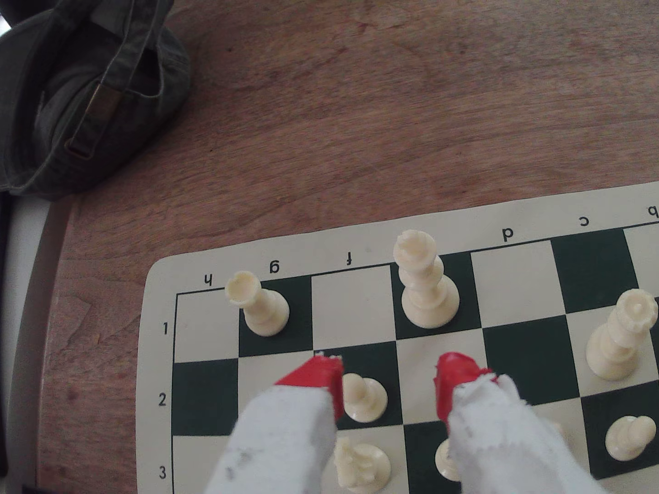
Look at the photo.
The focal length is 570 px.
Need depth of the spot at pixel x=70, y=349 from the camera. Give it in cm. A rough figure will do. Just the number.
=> 29
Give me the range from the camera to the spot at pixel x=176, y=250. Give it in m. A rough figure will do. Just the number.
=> 0.30
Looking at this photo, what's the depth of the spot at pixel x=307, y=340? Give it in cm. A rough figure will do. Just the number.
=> 25
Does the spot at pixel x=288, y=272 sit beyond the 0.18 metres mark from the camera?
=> Yep.
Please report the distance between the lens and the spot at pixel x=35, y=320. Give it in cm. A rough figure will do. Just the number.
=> 31
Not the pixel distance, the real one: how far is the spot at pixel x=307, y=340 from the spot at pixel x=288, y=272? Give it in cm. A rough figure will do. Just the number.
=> 4
